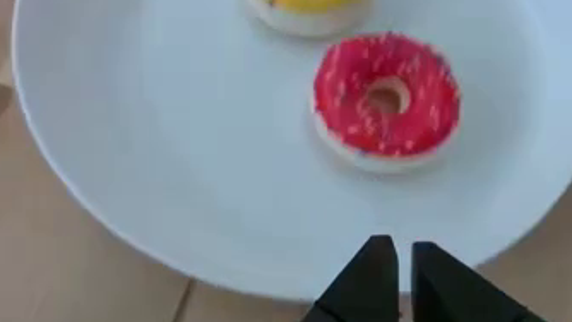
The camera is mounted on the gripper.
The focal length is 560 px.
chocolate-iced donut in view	No.
the red donut at [386, 96] / the surface at [504, 153] distance	4.7 centimetres.
camera range to the surface at [50, 302]	17.2 centimetres.
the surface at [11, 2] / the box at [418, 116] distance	Not in this picture.
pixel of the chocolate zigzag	Not in view.
